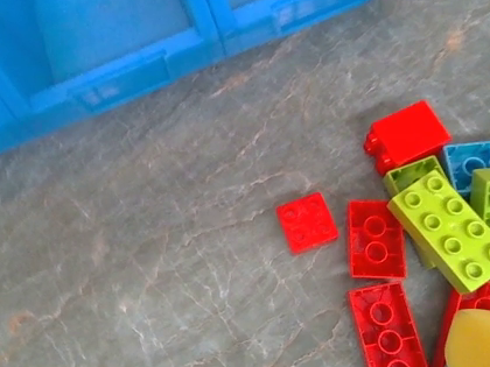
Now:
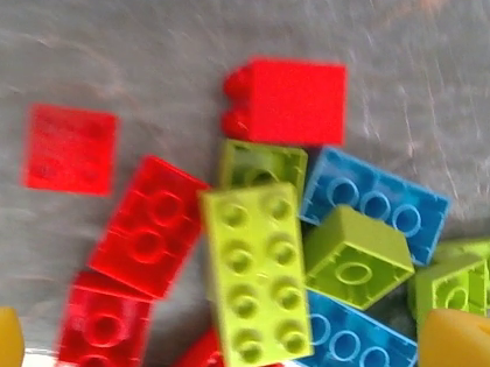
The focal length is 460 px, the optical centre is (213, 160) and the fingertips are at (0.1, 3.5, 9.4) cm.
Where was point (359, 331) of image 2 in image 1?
out of view
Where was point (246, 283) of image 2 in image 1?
[445, 234]
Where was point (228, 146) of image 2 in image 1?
[387, 177]
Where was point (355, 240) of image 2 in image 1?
out of view
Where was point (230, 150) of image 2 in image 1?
[390, 178]
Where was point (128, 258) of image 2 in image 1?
[371, 263]
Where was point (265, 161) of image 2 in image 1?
[413, 174]
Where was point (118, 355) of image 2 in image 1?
[398, 326]
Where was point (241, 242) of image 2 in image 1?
[426, 212]
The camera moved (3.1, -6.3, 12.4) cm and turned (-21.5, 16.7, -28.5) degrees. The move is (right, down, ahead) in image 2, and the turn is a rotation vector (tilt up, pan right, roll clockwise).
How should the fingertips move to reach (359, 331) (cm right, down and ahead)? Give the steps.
In image 1: out of view, so can't triangulate
Depth: about 19.6 cm
Right of the camera = (x - centre x) * depth / focal length = (359 - 213) * 19.6 / 460 = 6.2 cm
Down from the camera = (y - centre y) * depth / focal length = (331 - 160) * 19.6 / 460 = 7.3 cm
Offset = (right, down, depth) - fingertips = (6.2, 7.3, 19.6) - (0.1, 3.5, 9.4) = (6.1, 3.8, 10.2) cm
Between the fingers? no
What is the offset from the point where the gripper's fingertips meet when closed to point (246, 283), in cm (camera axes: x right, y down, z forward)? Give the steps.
In image 1: (445, 234)
Lens distortion: small
Without the rotation = (445, 234) rotated by (21.5, -16.7, 28.5) degrees = (280, 127)
Shift in y = 127 - 283 = -156 px
Pixels from centre = 127 - 160 = -33 px
Depth = (focal length * move down - pixels from centre * move ahead) / shift = (460 * (-6.3) - (-33) * 12.4) / (-156) = (-2898 - (-409.2)) / (-156) = -2488.8 / (-156) = 16.0 cm
Right of the camera = (x - centre x) * depth / focal length = (246 - 213) * 16.0 / 460 = 1.1 cm
Down from the camera = (y - centre y) * depth / focal length = (283 - 160) * 16.0 / 460 = 4.3 cm
Offset = (right, down, depth) - fingertips = (1.1, 4.3, 16.0) - (0.1, 3.5, 9.4) = (1.0, 0.8, 6.6) cm
Between the fingers? no
